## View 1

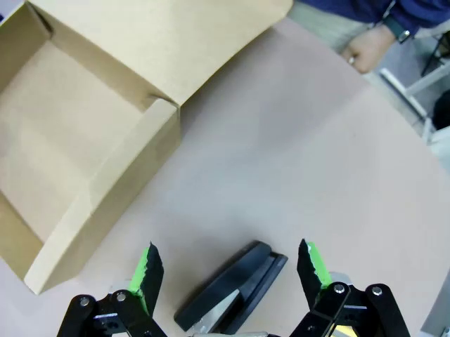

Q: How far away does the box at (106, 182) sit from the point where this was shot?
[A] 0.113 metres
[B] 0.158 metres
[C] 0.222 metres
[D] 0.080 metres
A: B
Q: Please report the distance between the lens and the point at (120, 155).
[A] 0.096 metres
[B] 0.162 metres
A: B
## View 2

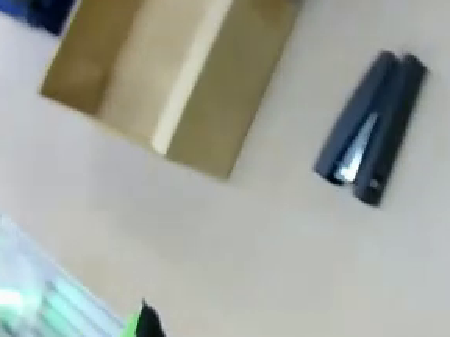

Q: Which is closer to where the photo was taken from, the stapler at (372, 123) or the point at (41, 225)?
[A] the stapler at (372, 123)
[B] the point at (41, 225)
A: A
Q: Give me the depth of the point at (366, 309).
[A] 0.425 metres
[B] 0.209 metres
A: A
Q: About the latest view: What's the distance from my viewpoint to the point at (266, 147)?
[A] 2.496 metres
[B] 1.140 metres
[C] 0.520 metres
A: C
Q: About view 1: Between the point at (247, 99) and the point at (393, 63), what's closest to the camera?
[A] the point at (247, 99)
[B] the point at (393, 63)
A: A
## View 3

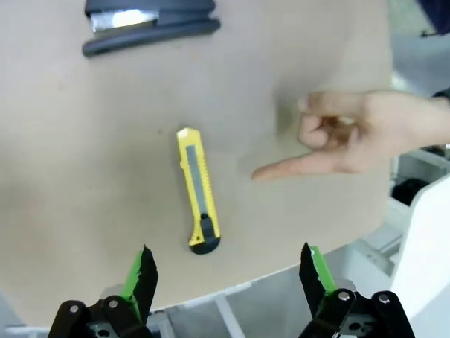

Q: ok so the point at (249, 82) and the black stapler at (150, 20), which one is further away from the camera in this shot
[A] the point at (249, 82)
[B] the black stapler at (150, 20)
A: A
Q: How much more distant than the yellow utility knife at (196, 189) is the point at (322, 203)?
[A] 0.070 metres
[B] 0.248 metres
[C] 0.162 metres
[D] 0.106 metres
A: A
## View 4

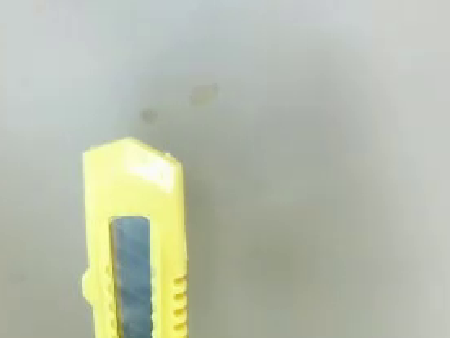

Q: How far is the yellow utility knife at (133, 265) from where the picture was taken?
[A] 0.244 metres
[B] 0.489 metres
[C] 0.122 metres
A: C
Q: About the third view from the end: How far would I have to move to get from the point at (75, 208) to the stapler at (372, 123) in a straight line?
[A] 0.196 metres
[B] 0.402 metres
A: B
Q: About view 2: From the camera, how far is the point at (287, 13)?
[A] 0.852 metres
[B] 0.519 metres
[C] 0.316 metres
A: B
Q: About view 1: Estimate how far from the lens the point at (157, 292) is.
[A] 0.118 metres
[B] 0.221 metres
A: A
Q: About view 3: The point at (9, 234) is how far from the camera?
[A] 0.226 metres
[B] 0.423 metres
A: A
